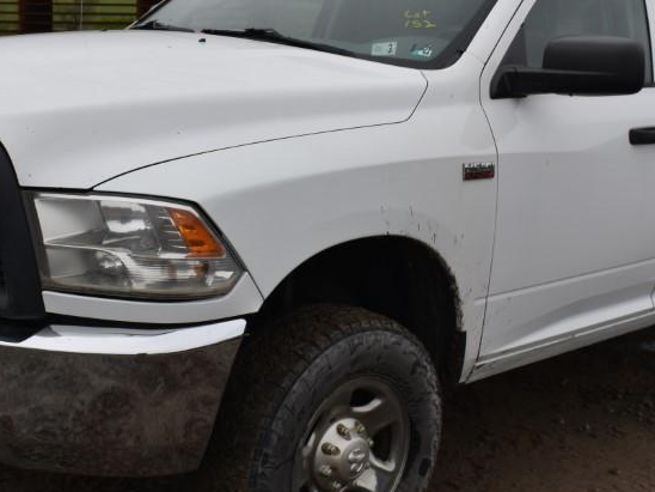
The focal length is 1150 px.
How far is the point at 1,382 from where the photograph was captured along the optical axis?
2.61 meters

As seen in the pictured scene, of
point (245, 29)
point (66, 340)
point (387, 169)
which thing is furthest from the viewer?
point (245, 29)

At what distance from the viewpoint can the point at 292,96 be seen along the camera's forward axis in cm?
305

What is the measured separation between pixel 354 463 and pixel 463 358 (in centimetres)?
59

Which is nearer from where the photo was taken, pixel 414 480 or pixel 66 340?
pixel 66 340

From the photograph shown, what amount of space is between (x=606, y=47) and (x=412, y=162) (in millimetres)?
690

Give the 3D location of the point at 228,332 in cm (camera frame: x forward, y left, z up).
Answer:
(272, 23, -20)

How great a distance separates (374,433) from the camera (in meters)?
3.25

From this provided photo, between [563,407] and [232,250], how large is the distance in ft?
8.21

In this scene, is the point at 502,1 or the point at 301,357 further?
the point at 502,1

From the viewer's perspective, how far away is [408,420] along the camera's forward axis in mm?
3295

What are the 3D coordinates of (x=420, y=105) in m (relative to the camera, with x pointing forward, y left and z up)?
(3.30, -0.27, 0.41)

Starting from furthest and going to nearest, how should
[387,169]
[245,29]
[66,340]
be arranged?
[245,29], [387,169], [66,340]

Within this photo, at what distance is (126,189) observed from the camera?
2618 millimetres

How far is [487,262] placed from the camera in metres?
3.47

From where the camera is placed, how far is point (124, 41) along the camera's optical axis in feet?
12.3

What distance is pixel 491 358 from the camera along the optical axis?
12.1ft

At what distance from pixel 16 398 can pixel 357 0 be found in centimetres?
195

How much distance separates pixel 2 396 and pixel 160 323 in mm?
384

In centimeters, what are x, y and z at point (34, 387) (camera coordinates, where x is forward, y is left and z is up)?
(261, 66, -32)

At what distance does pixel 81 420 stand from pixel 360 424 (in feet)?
2.80

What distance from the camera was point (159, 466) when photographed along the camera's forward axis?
9.10 ft

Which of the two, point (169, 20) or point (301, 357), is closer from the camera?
point (301, 357)
